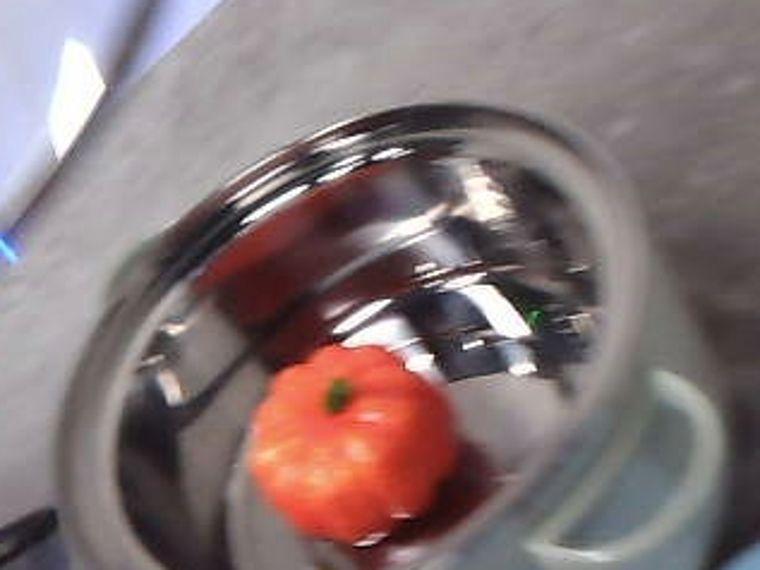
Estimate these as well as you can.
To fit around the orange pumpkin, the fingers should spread 3 inches.
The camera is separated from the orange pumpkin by 16 inches.
